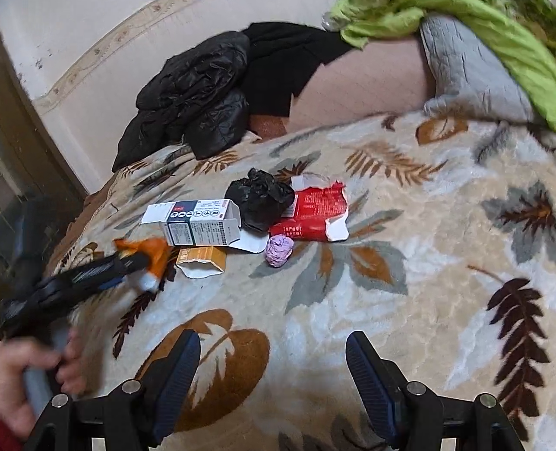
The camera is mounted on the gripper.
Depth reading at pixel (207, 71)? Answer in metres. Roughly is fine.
approx. 0.56 metres

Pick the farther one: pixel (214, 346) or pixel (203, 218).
pixel (203, 218)

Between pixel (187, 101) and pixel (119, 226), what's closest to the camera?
pixel (119, 226)

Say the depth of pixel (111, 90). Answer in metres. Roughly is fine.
approx. 0.81 metres

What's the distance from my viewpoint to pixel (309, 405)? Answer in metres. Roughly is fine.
approx. 0.14 metres

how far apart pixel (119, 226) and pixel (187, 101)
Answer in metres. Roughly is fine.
approx. 0.34 metres

